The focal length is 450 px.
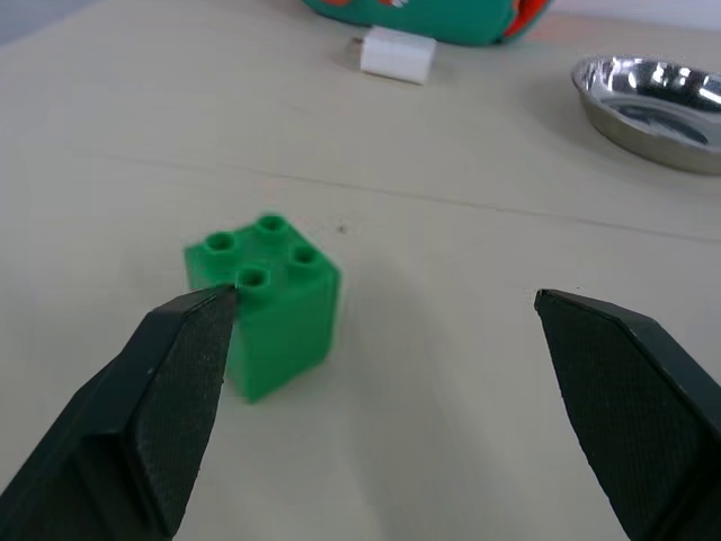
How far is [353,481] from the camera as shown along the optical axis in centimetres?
11.2

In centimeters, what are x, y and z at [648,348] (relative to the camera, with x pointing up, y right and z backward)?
(-1.2, 4.5, -6.9)

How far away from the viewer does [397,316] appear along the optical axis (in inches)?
6.02

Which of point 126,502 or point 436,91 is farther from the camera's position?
point 436,91

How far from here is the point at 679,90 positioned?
0.334m

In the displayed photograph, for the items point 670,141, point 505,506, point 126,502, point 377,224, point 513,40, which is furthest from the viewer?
point 513,40

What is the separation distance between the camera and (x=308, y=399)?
128mm

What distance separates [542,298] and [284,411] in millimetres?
75

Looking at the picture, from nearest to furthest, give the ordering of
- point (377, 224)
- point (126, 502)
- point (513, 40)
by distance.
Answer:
1. point (126, 502)
2. point (377, 224)
3. point (513, 40)

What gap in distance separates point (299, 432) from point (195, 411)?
5.0 centimetres

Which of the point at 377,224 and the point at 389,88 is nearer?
the point at 377,224

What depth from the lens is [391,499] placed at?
110mm

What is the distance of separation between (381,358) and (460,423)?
0.031 m

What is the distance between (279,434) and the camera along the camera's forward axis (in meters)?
0.118

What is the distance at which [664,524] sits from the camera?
62 millimetres

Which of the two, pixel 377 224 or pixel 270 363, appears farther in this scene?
pixel 377 224

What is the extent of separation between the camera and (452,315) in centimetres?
15.5

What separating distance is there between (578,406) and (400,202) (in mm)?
134

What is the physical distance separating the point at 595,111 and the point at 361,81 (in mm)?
155

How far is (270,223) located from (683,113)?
0.345 m

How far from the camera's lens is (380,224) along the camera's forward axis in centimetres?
18.9

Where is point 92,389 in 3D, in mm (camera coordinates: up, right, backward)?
(-16, -37, -61)

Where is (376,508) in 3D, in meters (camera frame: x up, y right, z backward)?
(-0.058, 0.004, -0.108)
